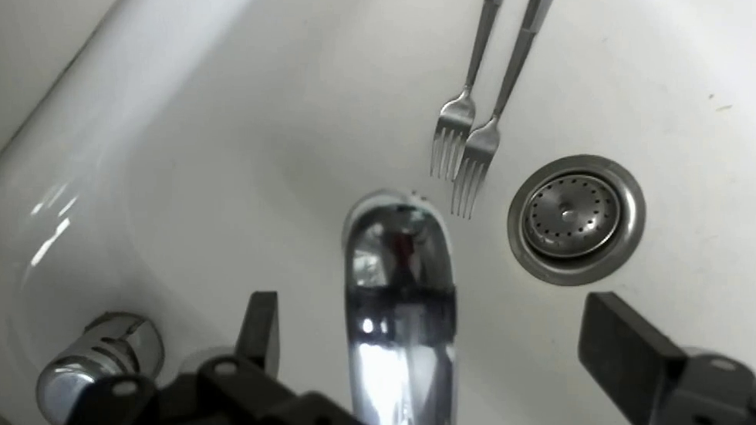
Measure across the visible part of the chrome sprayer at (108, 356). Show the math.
Physical span ≈ 6.5 cm
Opposite edges: (35, 393), (158, 332)
Span in pixels = √((158 − 35)² + (393 − 332)²) = 137 px
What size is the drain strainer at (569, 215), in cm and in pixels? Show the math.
Physical span ≈ 8.1 cm
Opposite edges: (523, 215), (620, 215)
Span in pixels = 620 − 523 = 97 px
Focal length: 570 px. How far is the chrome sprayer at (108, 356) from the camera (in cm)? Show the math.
Depth = focal length × physical span ÷ span in pixels = 570 × 6.5 ÷ 137 = 27.0 cm
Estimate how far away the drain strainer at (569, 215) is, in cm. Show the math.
Depth = focal length × physical span ÷ span in pixels = 570 × 8.1 ÷ 97 = 47.6 cm
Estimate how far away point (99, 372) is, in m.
0.256
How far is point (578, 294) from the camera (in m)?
0.495
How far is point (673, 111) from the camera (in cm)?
45.1
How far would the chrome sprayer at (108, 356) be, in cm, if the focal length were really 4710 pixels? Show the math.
Depth = focal length × physical span ÷ span in pixels = 4710 × 6.5 ÷ 137 = 223.5 cm
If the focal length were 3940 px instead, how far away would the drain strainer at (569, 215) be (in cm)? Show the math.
Depth = focal length × physical span ÷ span in pixels = 3940 × 8.1 ÷ 97 = 329.0 cm
